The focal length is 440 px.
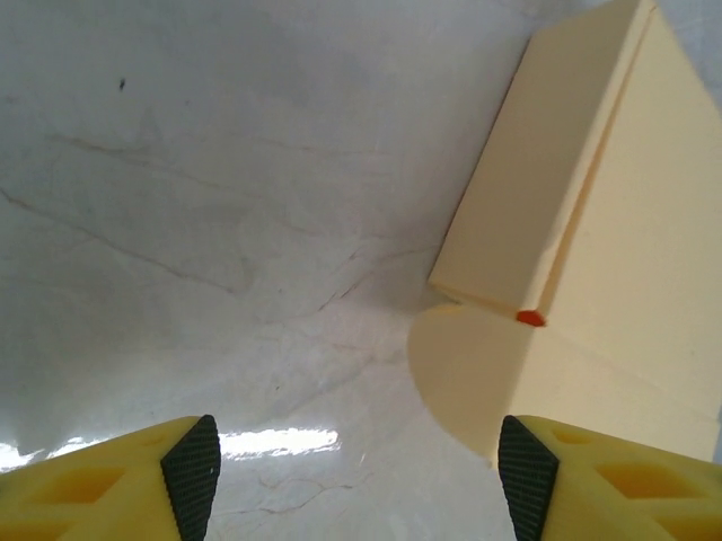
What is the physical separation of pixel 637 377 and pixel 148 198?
6.65 inches

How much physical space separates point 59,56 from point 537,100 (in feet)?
0.442

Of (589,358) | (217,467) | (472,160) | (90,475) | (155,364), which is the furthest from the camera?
(472,160)

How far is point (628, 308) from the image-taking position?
0.479 feet

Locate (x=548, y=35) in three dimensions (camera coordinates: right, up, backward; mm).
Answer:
(68, 83, -153)

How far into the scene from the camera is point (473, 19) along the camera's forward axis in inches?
5.81

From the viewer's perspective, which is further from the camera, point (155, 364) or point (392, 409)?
point (392, 409)

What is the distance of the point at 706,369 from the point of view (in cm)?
19.1

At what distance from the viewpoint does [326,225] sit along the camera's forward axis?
0.133 meters

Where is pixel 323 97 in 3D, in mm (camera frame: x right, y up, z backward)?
(-9, 50, -125)

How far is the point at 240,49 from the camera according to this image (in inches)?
4.41

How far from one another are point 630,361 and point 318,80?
13.8 cm

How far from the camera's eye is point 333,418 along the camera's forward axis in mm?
146

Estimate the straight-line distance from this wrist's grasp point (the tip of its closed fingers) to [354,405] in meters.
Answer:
0.058

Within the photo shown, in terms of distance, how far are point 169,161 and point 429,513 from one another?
0.531ft

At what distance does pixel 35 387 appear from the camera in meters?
0.102

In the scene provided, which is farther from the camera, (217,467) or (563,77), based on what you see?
(563,77)

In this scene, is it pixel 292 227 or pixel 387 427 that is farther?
pixel 387 427

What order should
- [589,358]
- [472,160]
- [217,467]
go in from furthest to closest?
[472,160]
[589,358]
[217,467]

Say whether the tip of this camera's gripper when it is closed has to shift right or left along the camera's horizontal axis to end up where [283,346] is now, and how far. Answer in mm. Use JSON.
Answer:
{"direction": "left", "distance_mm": 22}

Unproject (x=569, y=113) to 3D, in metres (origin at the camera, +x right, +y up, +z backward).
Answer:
(0.065, 0.048, -0.133)

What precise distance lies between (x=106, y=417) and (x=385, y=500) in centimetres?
10.4

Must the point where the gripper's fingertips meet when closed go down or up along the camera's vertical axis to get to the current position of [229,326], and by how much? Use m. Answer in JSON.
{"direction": "up", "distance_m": 0.020}

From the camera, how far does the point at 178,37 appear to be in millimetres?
105

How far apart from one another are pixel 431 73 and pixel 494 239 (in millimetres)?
57

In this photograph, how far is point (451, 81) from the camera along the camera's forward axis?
0.147 meters

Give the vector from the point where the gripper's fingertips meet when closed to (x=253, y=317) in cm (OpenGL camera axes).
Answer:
(-3.0, 2.2, -3.3)
